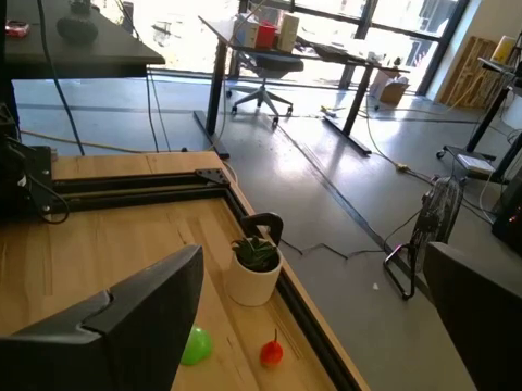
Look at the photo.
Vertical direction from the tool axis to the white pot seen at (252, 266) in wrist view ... down
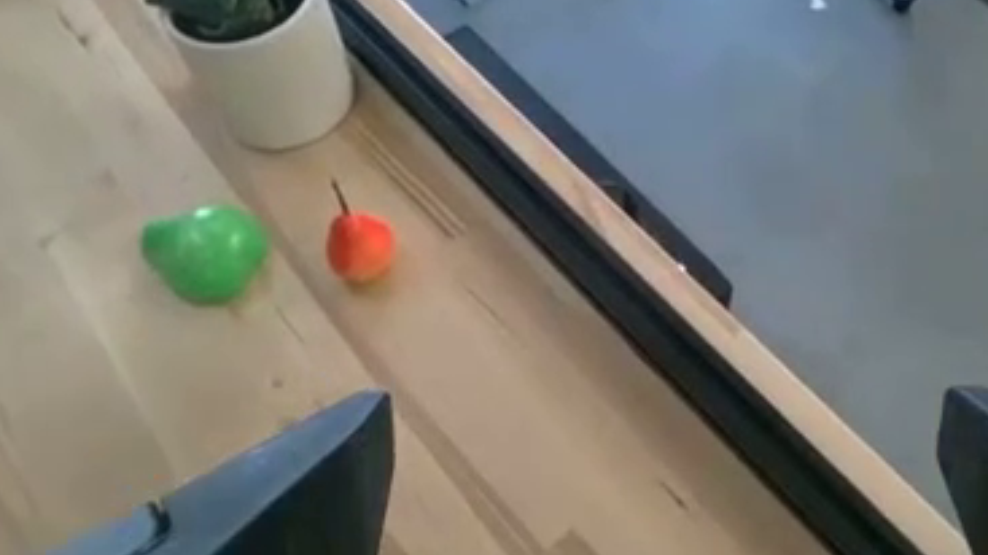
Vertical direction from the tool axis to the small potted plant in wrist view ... up
